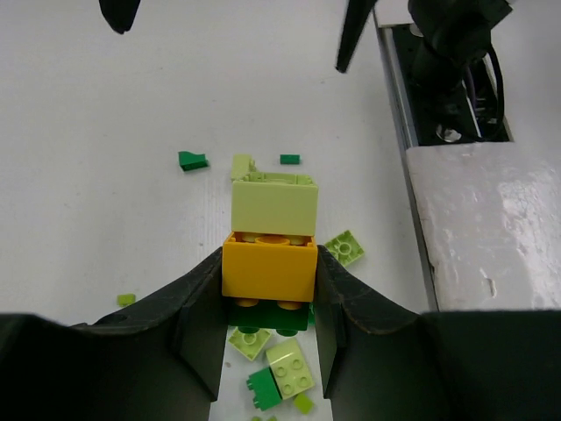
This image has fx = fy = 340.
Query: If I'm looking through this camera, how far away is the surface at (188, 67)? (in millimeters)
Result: ~479 millimeters.
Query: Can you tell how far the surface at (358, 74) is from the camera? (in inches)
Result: ~18.2 inches.
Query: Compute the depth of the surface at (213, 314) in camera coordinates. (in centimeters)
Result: ~10.5 centimeters.
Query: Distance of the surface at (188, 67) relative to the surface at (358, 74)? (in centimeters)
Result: ~23.8 centimeters.
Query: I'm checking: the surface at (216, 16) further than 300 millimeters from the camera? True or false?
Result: True.
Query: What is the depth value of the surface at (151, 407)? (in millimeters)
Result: ~64 millimeters.
